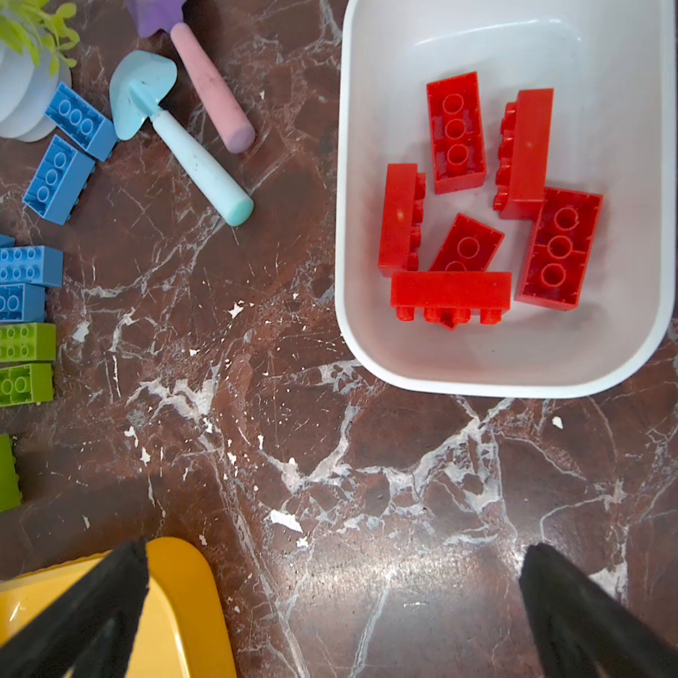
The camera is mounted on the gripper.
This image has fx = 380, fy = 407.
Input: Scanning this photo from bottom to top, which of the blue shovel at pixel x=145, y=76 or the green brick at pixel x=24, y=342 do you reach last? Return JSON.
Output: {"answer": "the blue shovel"}
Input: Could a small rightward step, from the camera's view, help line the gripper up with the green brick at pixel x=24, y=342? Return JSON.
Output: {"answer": "no"}
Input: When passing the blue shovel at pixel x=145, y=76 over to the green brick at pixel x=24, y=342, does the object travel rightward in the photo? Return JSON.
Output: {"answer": "no"}
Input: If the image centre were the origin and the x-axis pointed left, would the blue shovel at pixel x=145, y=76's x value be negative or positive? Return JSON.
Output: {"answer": "positive"}
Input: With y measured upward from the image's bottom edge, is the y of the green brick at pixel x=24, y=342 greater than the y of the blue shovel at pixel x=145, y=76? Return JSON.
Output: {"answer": "no"}
